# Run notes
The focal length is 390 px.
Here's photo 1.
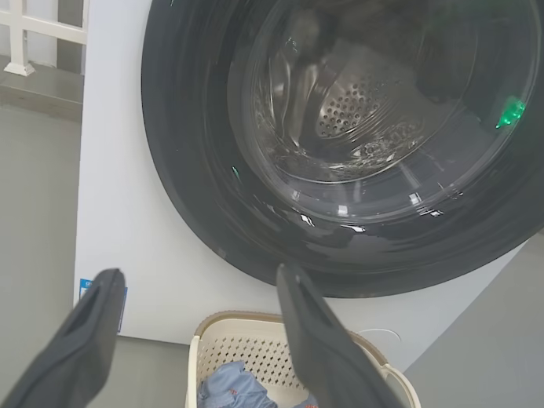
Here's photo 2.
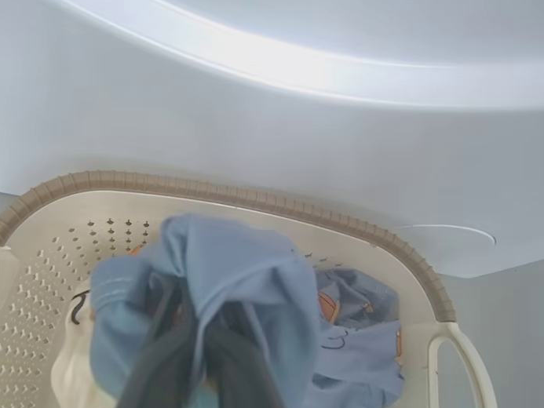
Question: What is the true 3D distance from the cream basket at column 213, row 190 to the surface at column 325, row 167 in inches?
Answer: A string stretched from the cream basket at column 213, row 190 to the surface at column 325, row 167 would measure 2.7 inches.

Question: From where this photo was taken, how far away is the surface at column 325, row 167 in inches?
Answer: Relative to the camera, the surface at column 325, row 167 sits at a depth of 8.8 inches.

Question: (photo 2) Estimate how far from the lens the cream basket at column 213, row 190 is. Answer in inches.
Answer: From where the picture was taken, the cream basket at column 213, row 190 is about 9.4 inches away.

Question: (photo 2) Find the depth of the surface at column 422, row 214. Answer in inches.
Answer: The camera is separated from the surface at column 422, row 214 by 11.0 inches.

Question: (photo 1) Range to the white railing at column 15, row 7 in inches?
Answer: The camera depth at the white railing at column 15, row 7 is 33.8 inches.

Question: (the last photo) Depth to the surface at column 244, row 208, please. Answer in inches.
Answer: Measured from the camera, the surface at column 244, row 208 is 9.8 inches away.

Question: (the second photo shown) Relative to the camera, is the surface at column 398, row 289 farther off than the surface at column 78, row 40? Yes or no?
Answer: yes

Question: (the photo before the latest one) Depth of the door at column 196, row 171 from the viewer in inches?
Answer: The distance from the camera to the door at column 196, row 171 is 15.4 inches.

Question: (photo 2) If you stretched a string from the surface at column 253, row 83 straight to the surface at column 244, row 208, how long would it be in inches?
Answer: The Euclidean distance from the surface at column 253, row 83 to the surface at column 244, row 208 measures 4.0 inches.

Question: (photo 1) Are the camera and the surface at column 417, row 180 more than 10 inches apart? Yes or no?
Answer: yes

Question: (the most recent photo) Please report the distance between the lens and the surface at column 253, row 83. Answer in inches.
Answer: The distance between the camera and the surface at column 253, row 83 comes out to 6.4 inches.

